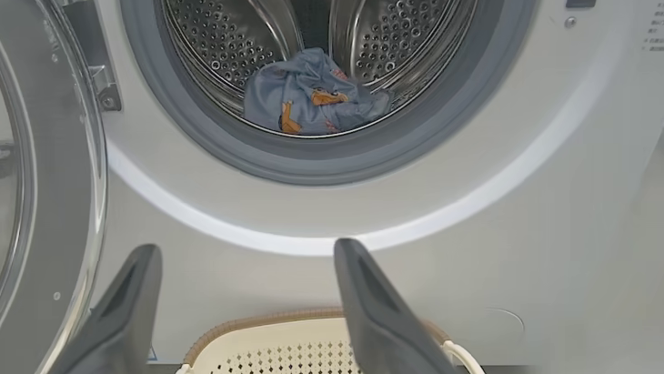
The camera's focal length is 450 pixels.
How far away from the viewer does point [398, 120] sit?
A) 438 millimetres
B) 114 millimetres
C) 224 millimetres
A
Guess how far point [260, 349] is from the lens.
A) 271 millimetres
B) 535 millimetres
B
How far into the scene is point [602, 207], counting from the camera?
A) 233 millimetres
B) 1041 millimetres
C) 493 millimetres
C
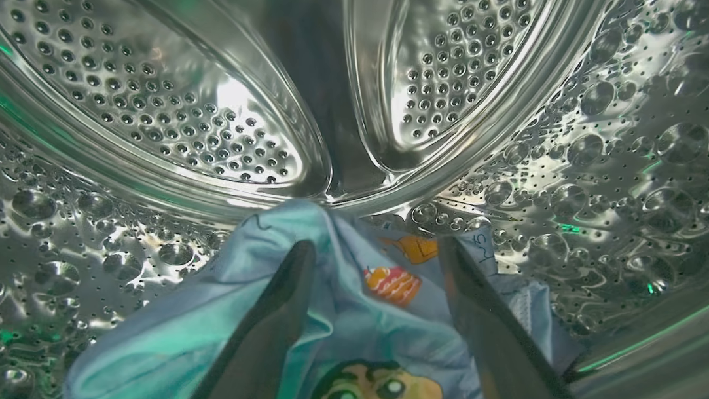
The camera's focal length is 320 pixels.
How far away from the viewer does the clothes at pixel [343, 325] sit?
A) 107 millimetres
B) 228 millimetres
A
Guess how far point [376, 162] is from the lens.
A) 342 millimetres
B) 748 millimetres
A
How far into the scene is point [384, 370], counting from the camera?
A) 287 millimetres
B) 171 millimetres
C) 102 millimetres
C
